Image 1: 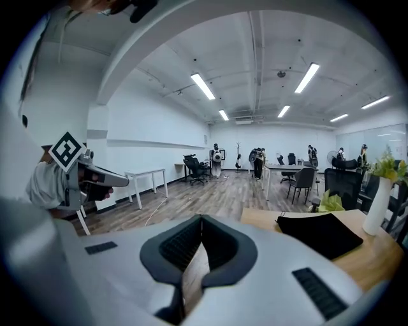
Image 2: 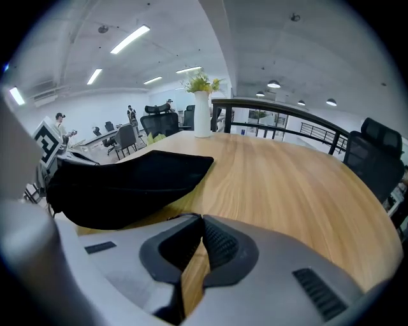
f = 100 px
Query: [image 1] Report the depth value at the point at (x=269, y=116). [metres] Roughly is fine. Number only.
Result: 4.1
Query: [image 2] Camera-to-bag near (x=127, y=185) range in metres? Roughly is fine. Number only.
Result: 0.2
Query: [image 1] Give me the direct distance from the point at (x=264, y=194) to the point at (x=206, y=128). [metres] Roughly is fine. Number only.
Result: 4.6
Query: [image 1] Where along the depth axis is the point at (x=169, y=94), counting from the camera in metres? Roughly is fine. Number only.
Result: 2.8
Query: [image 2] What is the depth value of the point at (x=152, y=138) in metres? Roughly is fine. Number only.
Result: 1.1
